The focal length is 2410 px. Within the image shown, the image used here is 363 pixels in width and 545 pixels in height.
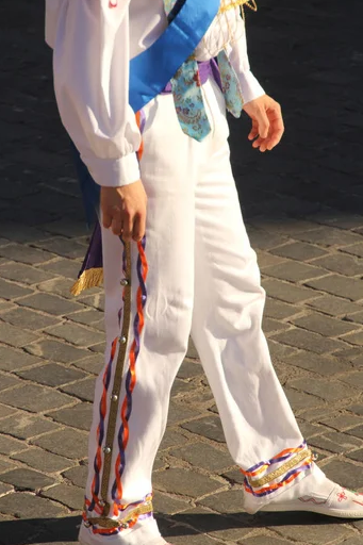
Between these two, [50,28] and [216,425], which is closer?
[50,28]

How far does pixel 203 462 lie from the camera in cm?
726

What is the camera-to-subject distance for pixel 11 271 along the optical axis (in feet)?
33.0

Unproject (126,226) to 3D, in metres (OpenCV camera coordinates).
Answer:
(-0.13, -0.11, 5.59)

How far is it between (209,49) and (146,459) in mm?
1052

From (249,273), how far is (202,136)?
61 centimetres

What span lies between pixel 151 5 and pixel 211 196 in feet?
2.15

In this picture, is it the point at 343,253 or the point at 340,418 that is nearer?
the point at 340,418

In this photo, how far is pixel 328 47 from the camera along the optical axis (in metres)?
15.9

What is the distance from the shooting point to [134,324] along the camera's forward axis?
593 cm

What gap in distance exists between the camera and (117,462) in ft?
19.9

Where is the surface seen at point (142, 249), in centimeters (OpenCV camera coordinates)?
(-10, -6, 582)

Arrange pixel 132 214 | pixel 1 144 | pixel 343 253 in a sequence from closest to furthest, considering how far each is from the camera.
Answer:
pixel 132 214 → pixel 343 253 → pixel 1 144

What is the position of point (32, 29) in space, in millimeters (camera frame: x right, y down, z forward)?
(-1038, -1695, 16803)

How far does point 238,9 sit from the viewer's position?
623cm

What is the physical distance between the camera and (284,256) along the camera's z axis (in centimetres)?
1031

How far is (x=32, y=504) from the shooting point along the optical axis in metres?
6.83

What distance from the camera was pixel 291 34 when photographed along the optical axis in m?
16.5

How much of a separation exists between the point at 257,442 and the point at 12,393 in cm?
176

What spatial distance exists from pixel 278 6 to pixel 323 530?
11.6 meters

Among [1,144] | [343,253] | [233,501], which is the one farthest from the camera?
[1,144]

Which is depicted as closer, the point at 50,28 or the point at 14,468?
the point at 50,28

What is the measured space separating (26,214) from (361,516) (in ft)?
15.6
